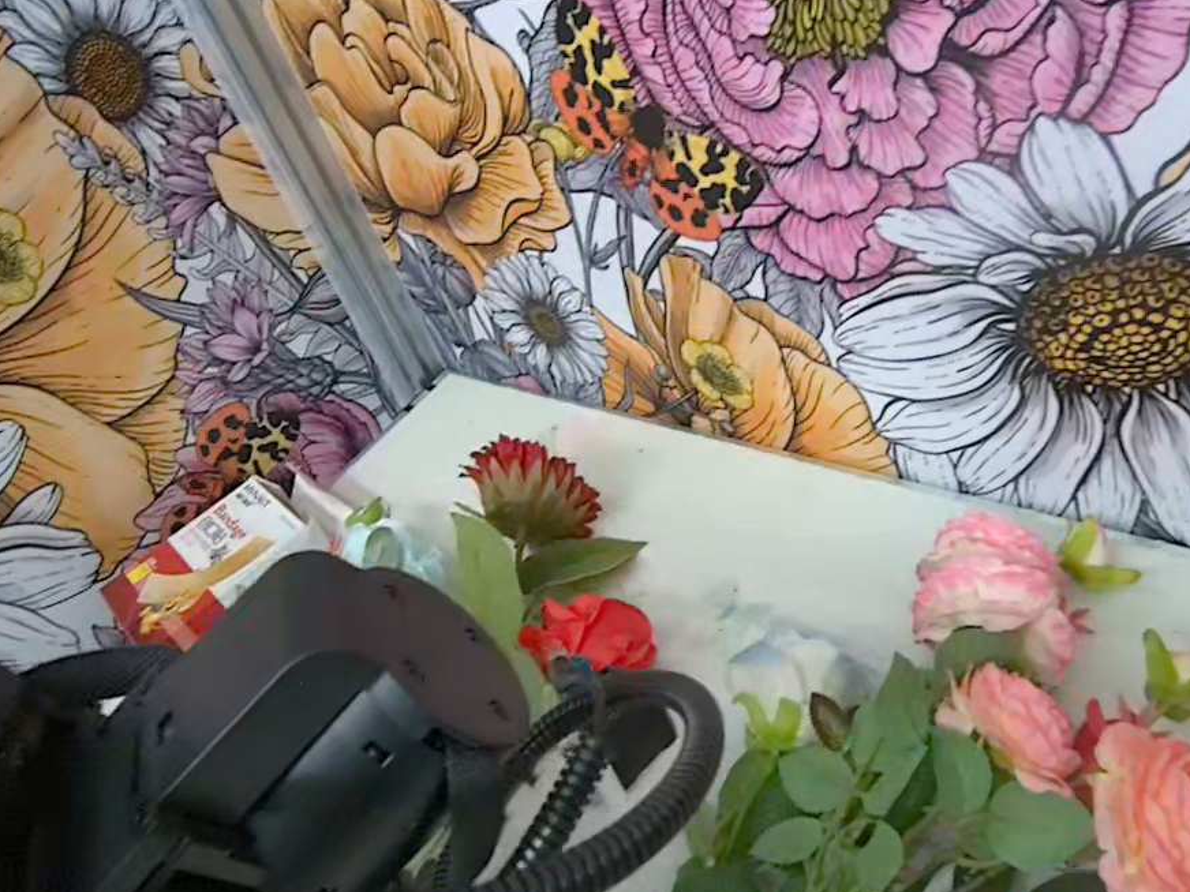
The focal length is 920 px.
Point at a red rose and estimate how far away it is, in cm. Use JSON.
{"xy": [595, 630], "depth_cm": 52.0}
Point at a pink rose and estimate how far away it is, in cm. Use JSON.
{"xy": [1168, 813], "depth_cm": 35.1}
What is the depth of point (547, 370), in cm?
78.3
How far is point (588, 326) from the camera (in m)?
0.710
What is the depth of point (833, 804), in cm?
42.6
